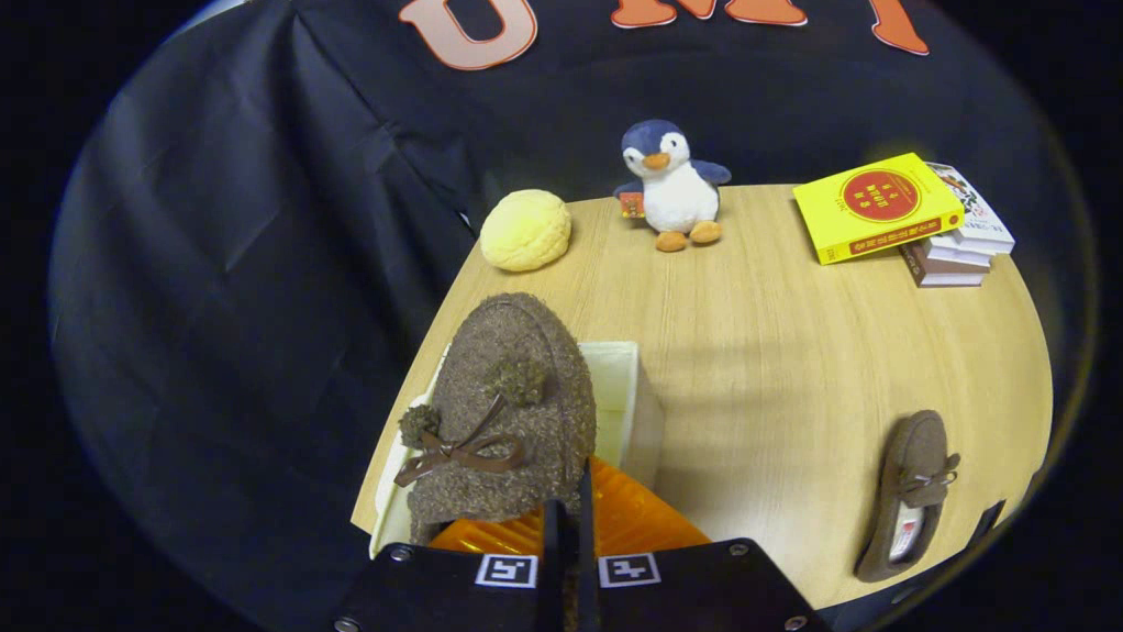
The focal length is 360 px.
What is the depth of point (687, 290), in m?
0.495
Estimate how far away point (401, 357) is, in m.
1.051
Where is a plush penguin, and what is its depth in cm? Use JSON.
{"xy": [680, 179], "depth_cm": 48.8}
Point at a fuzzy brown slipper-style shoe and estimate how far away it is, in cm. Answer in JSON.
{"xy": [495, 484], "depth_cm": 10.8}
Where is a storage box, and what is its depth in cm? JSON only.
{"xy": [626, 401], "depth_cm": 24.7}
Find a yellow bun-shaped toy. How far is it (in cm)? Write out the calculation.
Location: (524, 236)
Endpoints: (481, 230), (570, 230)
Size in the image = 570 - 481 = 89 px
True size ≈ 15.5 cm
Depth = focal length * true size / size in the image = 360 * 15.5 / 89 = 62.7 cm
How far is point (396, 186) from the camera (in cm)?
89.6
